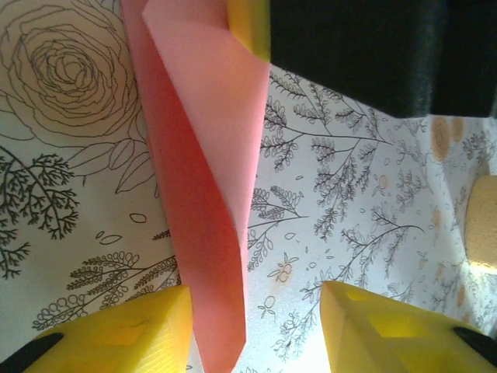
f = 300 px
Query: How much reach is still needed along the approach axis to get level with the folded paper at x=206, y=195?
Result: Approx. 23 mm
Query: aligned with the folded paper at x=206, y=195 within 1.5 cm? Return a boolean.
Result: False
